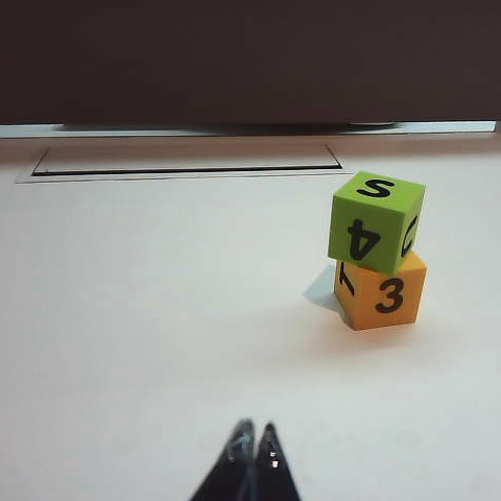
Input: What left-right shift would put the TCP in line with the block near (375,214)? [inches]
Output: right 2.1 inches
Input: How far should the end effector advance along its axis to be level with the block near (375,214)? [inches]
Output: 8.6 inches
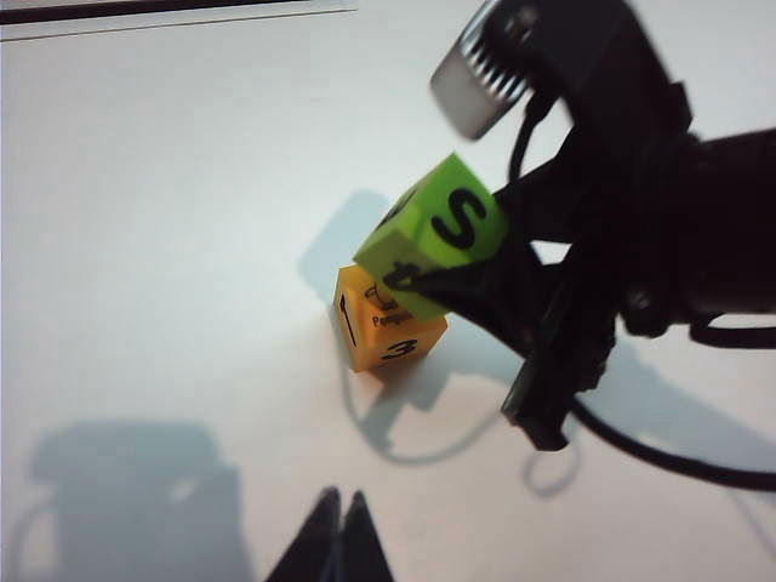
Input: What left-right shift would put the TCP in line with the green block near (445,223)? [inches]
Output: right 1.1 inches
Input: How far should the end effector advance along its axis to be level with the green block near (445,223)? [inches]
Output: 6.7 inches
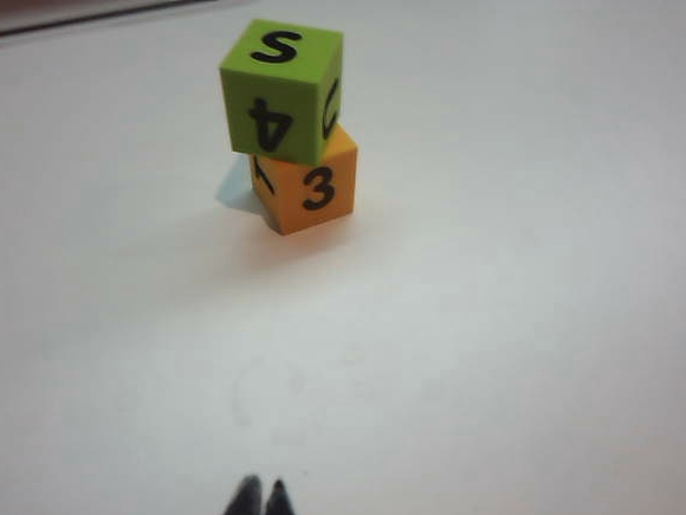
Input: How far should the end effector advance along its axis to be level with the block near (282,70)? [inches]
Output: 8.4 inches
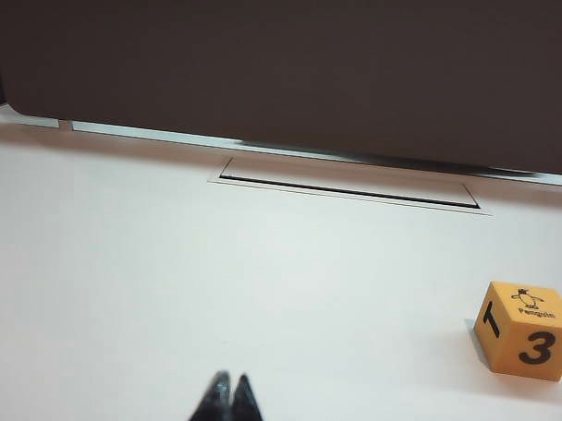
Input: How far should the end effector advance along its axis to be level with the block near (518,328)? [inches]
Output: 6.5 inches
